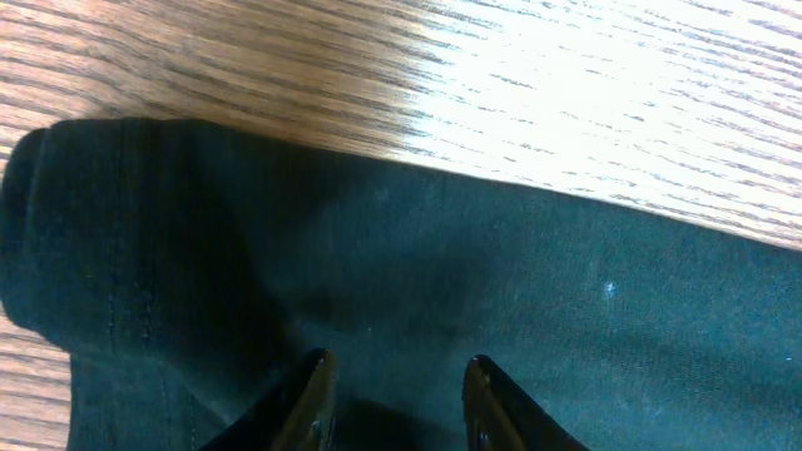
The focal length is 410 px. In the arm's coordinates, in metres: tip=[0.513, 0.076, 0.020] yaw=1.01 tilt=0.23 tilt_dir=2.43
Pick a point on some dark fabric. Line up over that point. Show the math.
Dark fabric: at (216, 248)
Where the gripper would land: (396, 332)
Gap right in the image ≈ -0.046 m
Gap up in the image ≈ 0.024 m
Image right, in the arm's axes = (cos(yaw), sin(yaw)) = (cos(1.01), sin(1.01)) = (0.532, 0.847)
Image up, in the arm's axes = (-sin(yaw), cos(yaw)) = (-0.847, 0.532)
Move = gap right * image right + gap up * image up = -0.046 * (0.532, 0.847) + 0.024 * (-0.847, 0.532) = (-0.045, -0.026) m
Goal = tip + move = (0.513, 0.076) + (-0.045, -0.026) = (0.468, 0.050) m
Distance to move = sqrt((-0.045)^2 + (-0.026)^2) = 0.052 m
Already lined up (within 0.02 m)? 0.052 >= 0.02, so no
